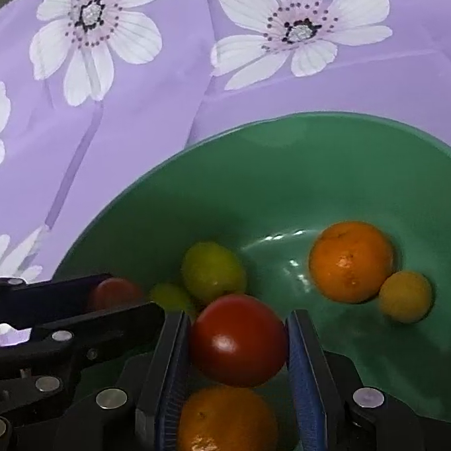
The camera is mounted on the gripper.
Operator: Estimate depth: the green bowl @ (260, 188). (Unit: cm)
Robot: Roughly 23.7 cm from the viewpoint.
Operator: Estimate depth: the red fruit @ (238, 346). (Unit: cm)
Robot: Roughly 10.6 cm from the viewpoint.
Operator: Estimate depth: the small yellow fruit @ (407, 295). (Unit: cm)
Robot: Roughly 17.7 cm from the viewpoint.
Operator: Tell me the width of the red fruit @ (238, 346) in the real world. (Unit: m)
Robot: Just about 0.027 m.
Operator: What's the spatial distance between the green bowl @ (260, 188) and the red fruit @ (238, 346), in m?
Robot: About 0.142 m.
